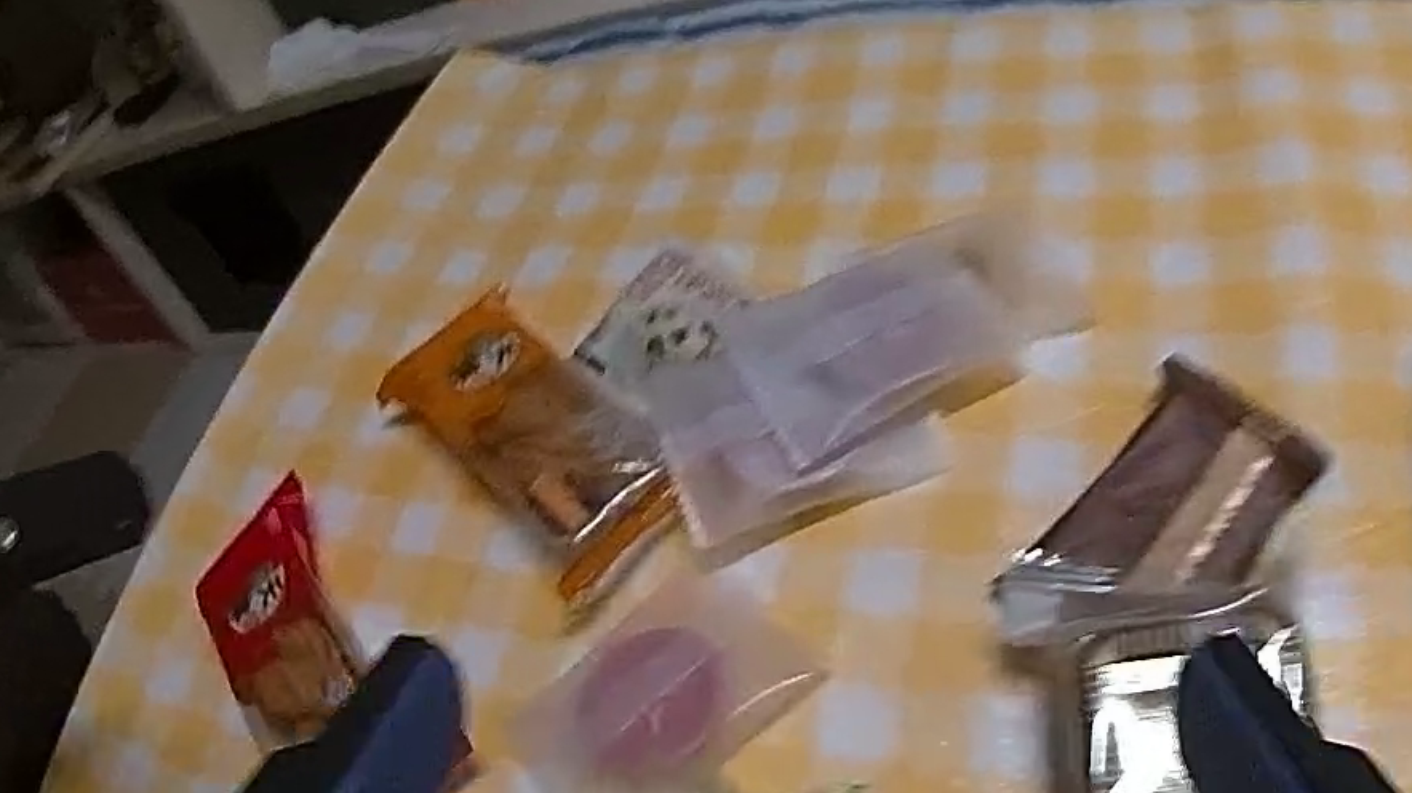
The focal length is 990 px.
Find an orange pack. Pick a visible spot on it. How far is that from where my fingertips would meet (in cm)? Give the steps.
Where the fingertips would meet: pixel (821, 644), depth ≈ 12.9 cm
Orange pack: pixel (509, 403), depth ≈ 29.4 cm
Forward = object depth − fingertip depth = 29.4 − 12.9 = 16.5 cm
Right of the fingertips ≈ -9.4 cm
Down from the fingertips ≈ -2.7 cm
Straight-line distance = √(forward² + right² + down²) = √(16.5² + (-9.4)² + (-2.7)²) = 19.2 cm
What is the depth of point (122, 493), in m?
0.15
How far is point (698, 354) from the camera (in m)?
0.29
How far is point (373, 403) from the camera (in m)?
0.34
